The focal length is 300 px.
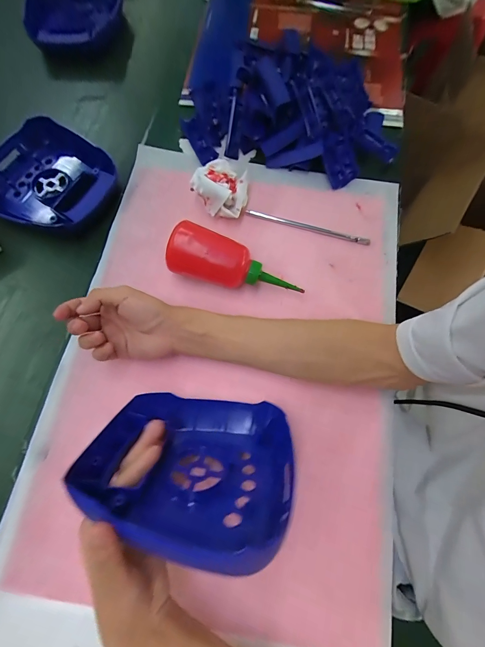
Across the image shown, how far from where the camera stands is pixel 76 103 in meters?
0.52

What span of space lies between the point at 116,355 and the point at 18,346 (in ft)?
0.49

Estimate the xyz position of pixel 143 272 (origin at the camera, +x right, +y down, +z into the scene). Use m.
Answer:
(-0.134, -0.070, 0.413)

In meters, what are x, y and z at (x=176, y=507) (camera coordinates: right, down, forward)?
(-0.052, 0.146, 0.241)

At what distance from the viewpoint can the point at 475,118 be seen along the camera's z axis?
89.1cm

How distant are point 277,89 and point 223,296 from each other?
315 mm

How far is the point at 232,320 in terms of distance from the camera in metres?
0.34

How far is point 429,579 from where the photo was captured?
12.98 inches

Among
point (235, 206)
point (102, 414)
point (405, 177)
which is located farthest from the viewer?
point (405, 177)

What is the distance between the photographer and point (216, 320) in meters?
0.34

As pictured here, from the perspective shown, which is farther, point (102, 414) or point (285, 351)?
point (102, 414)

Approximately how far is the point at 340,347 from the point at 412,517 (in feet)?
0.82

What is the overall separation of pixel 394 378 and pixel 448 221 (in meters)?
1.33

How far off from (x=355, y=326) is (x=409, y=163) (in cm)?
101.0

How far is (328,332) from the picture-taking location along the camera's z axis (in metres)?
0.32

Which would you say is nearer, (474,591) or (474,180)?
(474,591)

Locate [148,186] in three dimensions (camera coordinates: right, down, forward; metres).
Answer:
(-0.140, -0.205, 0.453)

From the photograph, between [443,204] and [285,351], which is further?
[443,204]

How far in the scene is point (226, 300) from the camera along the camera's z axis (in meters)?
0.40

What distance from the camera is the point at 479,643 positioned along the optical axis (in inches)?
10.07

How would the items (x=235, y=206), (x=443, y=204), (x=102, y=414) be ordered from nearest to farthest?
(x=102, y=414), (x=235, y=206), (x=443, y=204)

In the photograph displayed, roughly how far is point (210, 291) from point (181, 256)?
2.38 inches

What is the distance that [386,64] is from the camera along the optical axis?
583 millimetres
